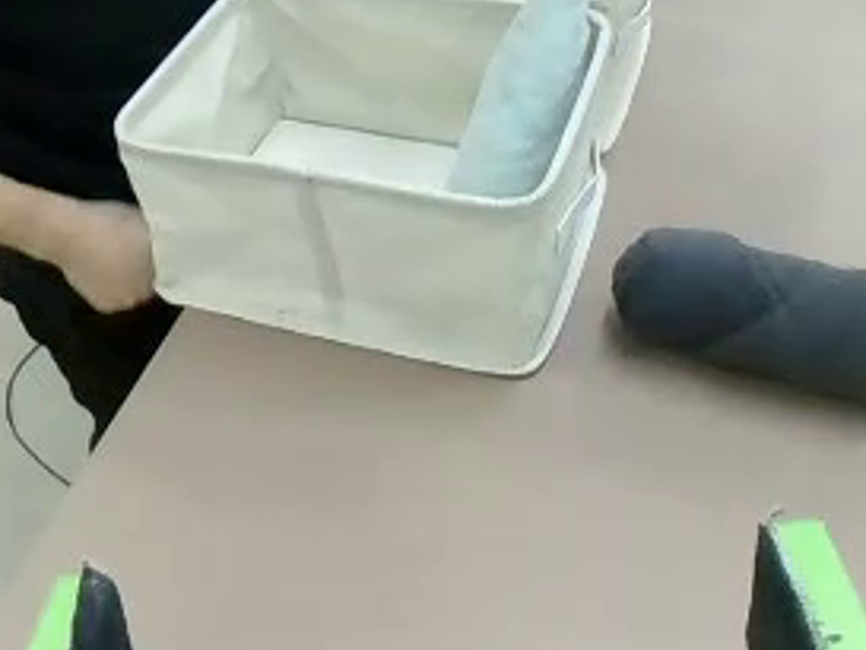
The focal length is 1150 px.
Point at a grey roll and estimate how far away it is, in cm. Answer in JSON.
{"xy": [835, 331], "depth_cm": 62.9}
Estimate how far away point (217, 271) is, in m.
0.75
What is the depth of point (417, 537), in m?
0.64
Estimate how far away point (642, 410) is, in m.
0.68
